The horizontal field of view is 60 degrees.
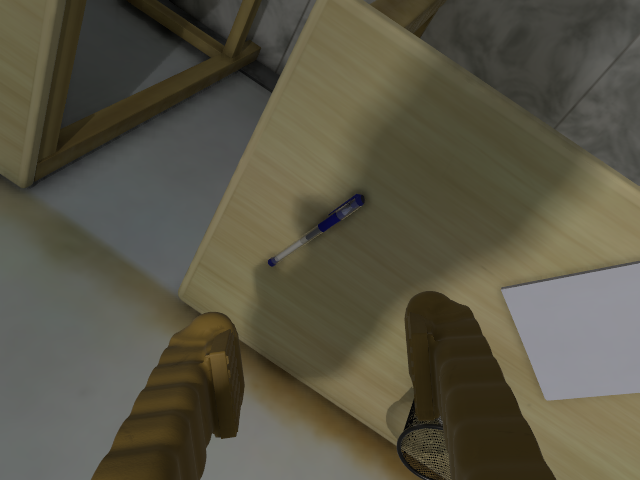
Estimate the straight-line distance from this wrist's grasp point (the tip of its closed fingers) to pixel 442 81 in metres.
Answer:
0.327

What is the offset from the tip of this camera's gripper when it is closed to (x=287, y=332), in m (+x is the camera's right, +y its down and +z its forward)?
(-0.043, 0.071, 0.472)

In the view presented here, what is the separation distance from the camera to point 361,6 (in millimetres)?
472

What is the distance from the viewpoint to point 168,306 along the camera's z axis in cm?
74.0

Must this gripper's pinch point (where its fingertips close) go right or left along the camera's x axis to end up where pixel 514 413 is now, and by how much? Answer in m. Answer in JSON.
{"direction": "right", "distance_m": 0.046}

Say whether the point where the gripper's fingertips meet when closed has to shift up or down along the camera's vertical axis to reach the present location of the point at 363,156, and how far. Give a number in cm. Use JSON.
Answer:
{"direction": "up", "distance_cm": 12.9}

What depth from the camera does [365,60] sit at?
0.492 metres

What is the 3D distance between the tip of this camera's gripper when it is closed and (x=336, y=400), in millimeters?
532

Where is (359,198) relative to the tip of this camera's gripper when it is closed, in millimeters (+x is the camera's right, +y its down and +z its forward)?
(38, -89, 326)

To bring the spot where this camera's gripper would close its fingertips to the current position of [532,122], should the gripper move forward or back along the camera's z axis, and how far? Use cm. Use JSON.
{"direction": "forward", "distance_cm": 24.2}

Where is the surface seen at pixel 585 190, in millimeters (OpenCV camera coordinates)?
(233, -43, 483)

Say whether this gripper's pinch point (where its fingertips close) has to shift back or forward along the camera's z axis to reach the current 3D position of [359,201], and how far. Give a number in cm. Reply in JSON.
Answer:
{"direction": "forward", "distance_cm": 32.6}

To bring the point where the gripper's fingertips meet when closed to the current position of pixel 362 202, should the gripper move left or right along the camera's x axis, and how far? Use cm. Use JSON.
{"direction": "right", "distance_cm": 4.1}

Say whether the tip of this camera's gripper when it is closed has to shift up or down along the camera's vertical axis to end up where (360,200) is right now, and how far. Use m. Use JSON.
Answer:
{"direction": "up", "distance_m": 0.087}

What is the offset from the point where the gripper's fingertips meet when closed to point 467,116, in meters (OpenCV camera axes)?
(0.129, -0.156, 0.257)

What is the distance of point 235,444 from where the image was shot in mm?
650

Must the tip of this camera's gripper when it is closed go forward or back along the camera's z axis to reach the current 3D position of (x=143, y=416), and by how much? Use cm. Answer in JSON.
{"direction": "back", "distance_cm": 7.7}
